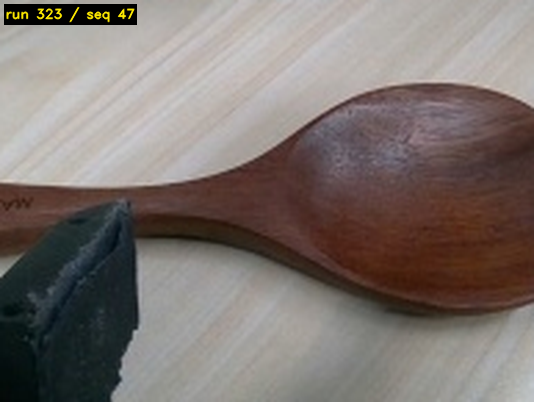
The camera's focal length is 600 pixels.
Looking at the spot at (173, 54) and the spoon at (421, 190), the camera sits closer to the spoon at (421, 190).
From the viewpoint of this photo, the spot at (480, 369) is 16.1 centimetres away.
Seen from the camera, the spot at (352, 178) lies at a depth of 17.9 centimetres.
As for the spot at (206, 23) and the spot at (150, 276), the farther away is the spot at (206, 23).
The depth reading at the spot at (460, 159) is 18.8 centimetres.
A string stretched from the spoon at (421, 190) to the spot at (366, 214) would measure 2.2 centimetres.
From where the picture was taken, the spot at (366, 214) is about 17.4 centimetres away.
